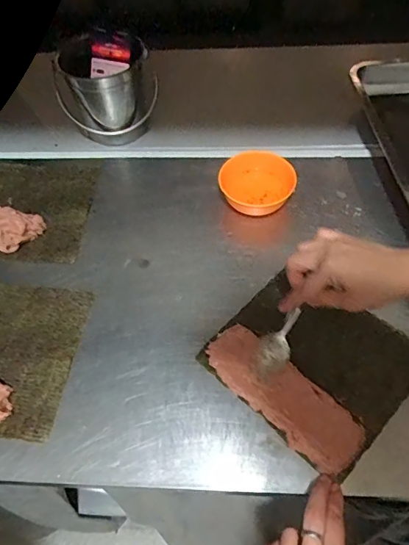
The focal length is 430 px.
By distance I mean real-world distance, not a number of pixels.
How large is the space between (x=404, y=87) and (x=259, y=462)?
67.5 centimetres

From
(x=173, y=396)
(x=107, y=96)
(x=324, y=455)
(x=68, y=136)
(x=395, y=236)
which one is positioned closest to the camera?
(x=324, y=455)

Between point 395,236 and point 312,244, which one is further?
point 395,236

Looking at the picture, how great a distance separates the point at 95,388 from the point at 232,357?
0.517ft

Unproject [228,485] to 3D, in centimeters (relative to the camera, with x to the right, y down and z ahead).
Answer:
(2.3, 21.0, 42.1)

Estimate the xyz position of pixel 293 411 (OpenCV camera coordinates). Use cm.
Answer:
(9.3, 14.6, 44.8)

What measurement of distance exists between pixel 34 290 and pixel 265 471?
0.36 m

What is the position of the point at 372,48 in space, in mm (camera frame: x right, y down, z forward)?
(349, -467, 891)

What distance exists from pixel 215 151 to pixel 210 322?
31.5 centimetres

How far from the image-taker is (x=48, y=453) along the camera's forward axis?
0.44 m

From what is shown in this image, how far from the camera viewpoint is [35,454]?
0.44m

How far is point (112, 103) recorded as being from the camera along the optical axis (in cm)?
67.4

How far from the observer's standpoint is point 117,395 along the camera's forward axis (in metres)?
0.48

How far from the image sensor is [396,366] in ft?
1.59

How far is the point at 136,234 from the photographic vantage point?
609 mm

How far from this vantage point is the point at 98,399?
0.48 m

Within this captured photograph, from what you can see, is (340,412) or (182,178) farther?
(182,178)

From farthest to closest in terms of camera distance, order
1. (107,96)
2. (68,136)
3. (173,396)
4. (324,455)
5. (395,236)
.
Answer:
(68,136), (107,96), (395,236), (173,396), (324,455)

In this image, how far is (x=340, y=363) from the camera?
483mm

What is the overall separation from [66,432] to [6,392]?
0.272ft

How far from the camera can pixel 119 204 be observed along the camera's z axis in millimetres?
640

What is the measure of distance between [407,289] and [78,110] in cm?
55.7
